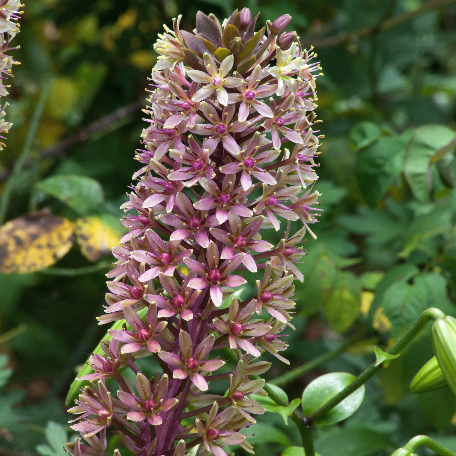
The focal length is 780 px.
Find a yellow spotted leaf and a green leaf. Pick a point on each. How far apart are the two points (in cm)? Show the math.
Yellow spotted leaf: at (97, 236), depth ≈ 53.0 cm
Green leaf: at (88, 368), depth ≈ 37.4 cm
Gap across the image ≈ 6.6 cm
Depth gap = 53.0 - 37.4 = 15.6 cm
Total distance = √(gap across the image² + depth gap²) = √(6.6² + 15.6²) = 16.9 cm
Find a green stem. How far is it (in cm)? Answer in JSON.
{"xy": [376, 369], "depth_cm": 37.5}
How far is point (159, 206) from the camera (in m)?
0.35
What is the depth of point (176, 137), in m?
0.35
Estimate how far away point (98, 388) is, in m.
0.34
